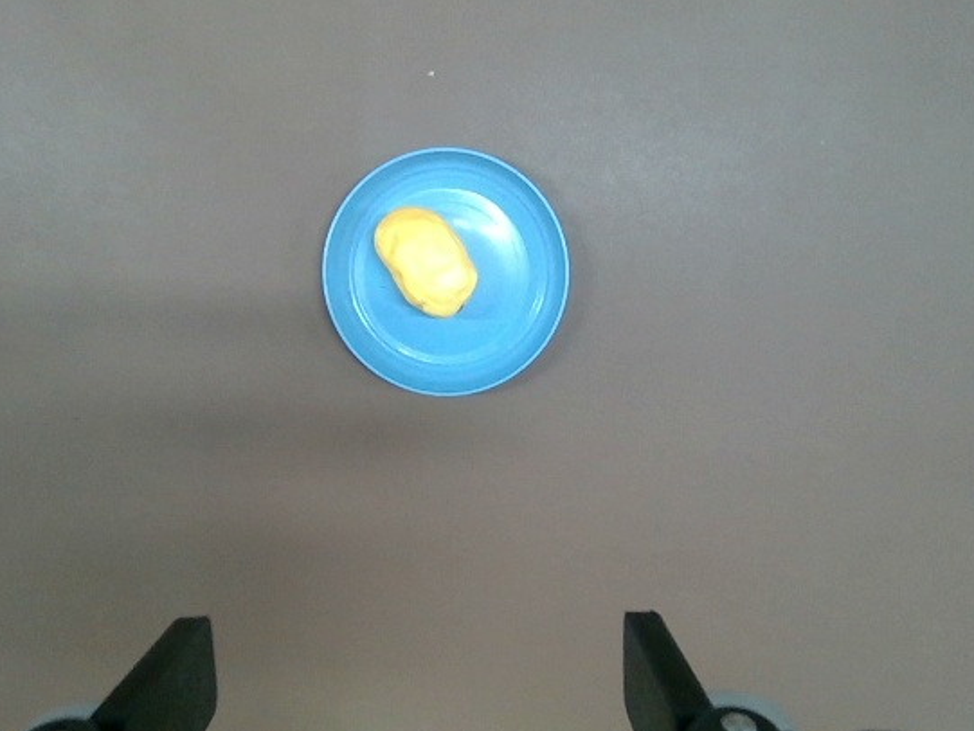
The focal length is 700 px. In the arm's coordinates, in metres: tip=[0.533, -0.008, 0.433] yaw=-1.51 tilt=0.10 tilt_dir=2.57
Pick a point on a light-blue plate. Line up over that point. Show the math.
Light-blue plate: at (470, 351)
Spot straight below the gripper: (476, 346)
Error right in the picture ≈ -0.004 m
Error up in the picture ≈ -0.005 m
Picture right, in the arm's axes = (cos(yaw), sin(yaw)) = (cos(-1.51), sin(-1.51)) = (0.061, -0.998)
Picture up, in the arm's axes = (-sin(yaw), cos(yaw)) = (0.998, 0.061)
Move = error right · picture right + error up · picture up = -0.004 · (0.061, -0.998) + (-0.005) · (0.998, 0.061) = (-0.005, 0.004) m
Target = tip + move = (0.533, -0.008) + (-0.005, 0.004) = (0.528, -0.004) m
Length of the move = √((-0.005)² + 0.004²) = 0.006 m
Lined up already (within 0.02 m)? 0.006 < 0.02, so yes
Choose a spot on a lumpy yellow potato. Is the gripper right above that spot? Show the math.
Lumpy yellow potato: at (427, 260)
Spot straight below the gripper: (476, 346)
Error right in the picture ≈ -0.035 m
Error up in the picture ≈ 0.072 m
Picture right, in the arm's axes = (cos(yaw), sin(yaw)) = (cos(-1.51), sin(-1.51)) = (0.061, -0.998)
Picture up, in the arm's axes = (-sin(yaw), cos(yaw)) = (0.998, 0.061)
Move = error right · picture right + error up · picture up = -0.035 · (0.061, -0.998) + 0.072 · (0.998, 0.061) = (0.070, 0.039) m
Target = tip + move = (0.533, -0.008) + (0.070, 0.039) = (0.603, 0.031) m
Length of the move = √(0.070² + 0.039²) = 0.080 m
Lined up (within 0.02 m)? 0.080 ≥ 0.02, so no
